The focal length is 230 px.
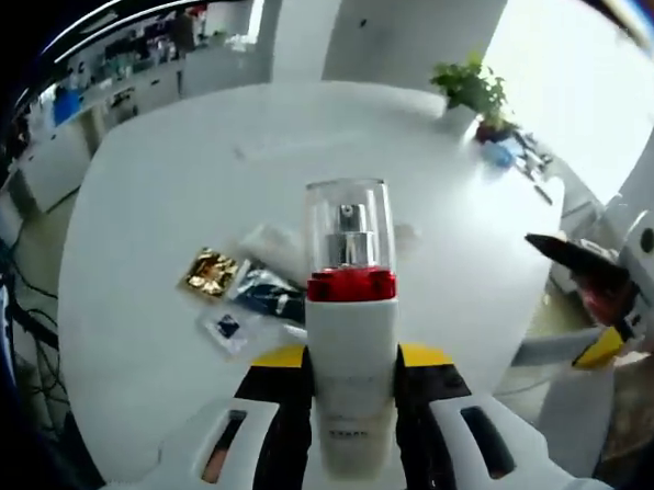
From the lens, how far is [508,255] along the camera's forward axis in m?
0.370

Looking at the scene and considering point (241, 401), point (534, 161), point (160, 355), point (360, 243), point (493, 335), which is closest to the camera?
point (241, 401)

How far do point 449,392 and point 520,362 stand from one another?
1.120ft

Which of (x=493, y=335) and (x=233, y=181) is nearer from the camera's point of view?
(x=493, y=335)

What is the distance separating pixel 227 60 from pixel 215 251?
39.12 inches

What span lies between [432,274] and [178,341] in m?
0.349

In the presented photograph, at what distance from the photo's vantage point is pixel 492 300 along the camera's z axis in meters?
0.298

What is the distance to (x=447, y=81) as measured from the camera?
0.666m

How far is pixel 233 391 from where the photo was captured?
0.190 metres

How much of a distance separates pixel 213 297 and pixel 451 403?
26.2 cm

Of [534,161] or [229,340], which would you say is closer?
[229,340]

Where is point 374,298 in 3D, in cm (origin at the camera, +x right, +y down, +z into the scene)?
(1.8, 2.0, 8.6)

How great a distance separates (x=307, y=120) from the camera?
1.878 ft

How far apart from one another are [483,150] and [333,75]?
8.890 feet

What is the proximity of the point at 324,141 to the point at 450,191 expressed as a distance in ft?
1.018

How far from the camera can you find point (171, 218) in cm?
30.9

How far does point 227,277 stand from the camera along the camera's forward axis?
26.7 cm

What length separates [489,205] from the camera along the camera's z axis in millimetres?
470

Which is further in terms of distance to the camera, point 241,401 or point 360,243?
point 360,243

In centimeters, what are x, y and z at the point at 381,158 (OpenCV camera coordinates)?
(12.2, -19.7, 49.4)

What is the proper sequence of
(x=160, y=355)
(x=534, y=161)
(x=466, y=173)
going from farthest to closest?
(x=534, y=161)
(x=466, y=173)
(x=160, y=355)

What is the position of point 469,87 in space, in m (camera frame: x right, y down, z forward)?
(0.538, -0.620, 0.622)

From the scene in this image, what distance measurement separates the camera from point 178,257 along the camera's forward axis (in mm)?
273
